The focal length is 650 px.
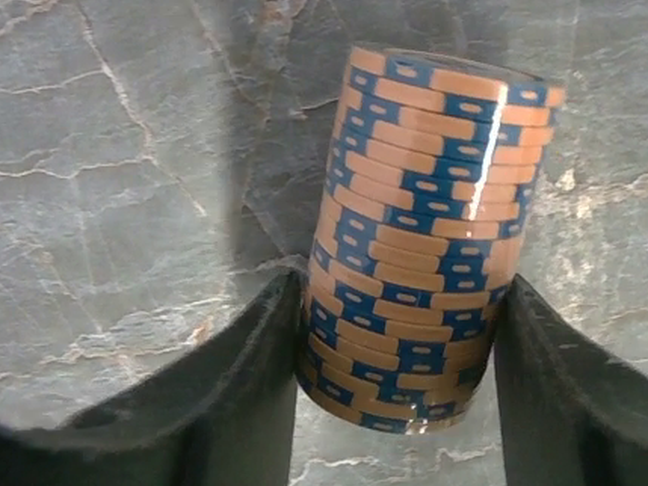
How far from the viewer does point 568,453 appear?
0.193 ft

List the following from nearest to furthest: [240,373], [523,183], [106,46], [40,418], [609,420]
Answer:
[609,420], [240,373], [523,183], [106,46], [40,418]

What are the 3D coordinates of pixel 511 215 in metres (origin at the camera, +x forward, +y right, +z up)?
(0.113, 0.033, 0.005)

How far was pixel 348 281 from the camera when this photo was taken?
4.64 inches

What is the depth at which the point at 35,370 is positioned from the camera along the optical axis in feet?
0.557

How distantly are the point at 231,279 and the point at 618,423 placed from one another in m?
0.107

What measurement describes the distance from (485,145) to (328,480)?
111 millimetres

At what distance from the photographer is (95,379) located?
0.558ft

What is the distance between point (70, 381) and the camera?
0.560 feet

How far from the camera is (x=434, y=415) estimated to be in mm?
122

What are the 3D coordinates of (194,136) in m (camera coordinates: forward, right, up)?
(0.144, -0.027, 0.023)

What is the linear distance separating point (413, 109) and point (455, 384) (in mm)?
52

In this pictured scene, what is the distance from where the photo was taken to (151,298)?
0.526 ft

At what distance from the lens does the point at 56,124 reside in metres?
0.145

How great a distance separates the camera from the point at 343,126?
0.117 m

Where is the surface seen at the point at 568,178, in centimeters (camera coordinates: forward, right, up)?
(14.3, 5.6, 1.5)

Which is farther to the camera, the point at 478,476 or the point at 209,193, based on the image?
the point at 478,476

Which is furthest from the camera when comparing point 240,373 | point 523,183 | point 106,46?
point 106,46

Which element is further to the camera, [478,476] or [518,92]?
[478,476]

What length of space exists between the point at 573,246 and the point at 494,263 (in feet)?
0.145

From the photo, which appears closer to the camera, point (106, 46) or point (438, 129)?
point (438, 129)

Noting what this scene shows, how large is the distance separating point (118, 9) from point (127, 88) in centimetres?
1.6

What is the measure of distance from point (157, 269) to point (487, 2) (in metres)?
0.095
